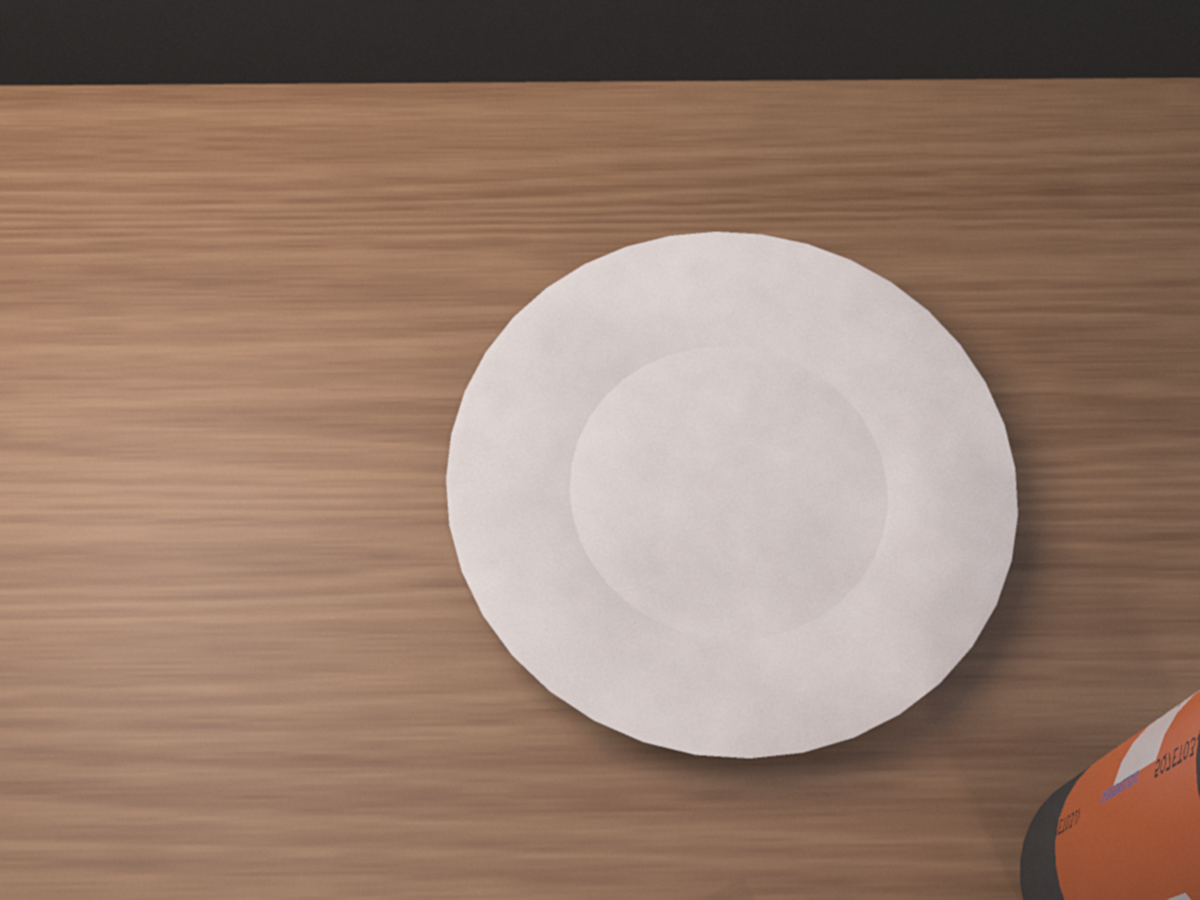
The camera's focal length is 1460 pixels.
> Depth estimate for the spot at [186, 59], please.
704 millimeters.
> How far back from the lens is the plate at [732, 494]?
517 millimeters or so.
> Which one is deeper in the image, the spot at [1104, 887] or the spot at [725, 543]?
The spot at [725, 543] is the more distant one.
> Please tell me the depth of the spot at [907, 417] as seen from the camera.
Maybe 524 millimeters.
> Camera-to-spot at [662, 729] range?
472 millimeters.
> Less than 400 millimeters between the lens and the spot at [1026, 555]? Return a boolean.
false
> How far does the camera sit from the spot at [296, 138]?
It's 584 millimeters away.
